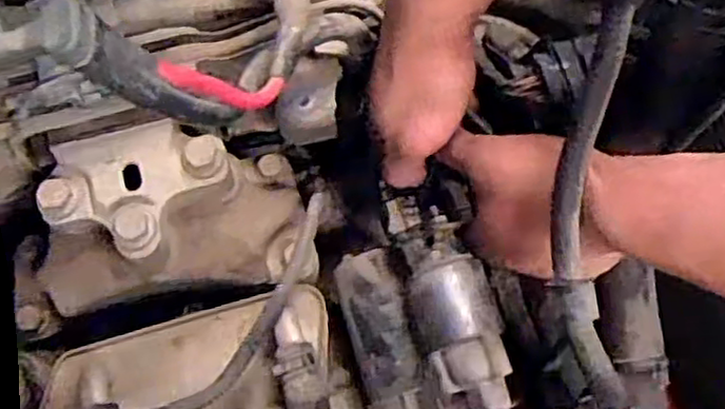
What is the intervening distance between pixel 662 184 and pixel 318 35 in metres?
0.199

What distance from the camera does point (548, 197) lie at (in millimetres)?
406

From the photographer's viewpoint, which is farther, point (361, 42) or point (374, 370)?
point (374, 370)

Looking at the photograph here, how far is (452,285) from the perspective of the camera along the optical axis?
0.450 m

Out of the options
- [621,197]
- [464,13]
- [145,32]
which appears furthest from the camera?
[145,32]

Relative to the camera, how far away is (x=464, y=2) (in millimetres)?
385

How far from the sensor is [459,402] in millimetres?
464

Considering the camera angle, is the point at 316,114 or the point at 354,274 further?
the point at 354,274

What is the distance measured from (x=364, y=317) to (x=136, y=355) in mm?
150

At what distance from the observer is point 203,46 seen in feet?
1.419

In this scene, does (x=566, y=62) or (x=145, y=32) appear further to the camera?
(x=566, y=62)

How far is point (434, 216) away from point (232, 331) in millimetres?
150

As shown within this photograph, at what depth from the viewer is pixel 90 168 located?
0.444 metres

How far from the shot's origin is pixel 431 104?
0.417 meters

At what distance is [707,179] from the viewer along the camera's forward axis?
1.097ft

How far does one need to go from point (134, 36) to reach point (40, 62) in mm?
54

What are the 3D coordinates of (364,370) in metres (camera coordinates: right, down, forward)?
(0.001, 0.114, 0.500)

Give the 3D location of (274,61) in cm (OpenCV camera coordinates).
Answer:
(-4.8, -7.8, 40.1)

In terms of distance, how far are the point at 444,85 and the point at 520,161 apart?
60mm

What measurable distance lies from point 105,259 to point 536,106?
0.994 ft

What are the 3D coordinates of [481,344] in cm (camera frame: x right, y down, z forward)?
(7.2, 8.5, 44.6)

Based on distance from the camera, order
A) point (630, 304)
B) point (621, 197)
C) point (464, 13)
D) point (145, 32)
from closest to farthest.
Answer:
point (621, 197), point (464, 13), point (145, 32), point (630, 304)

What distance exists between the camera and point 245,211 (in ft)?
1.584
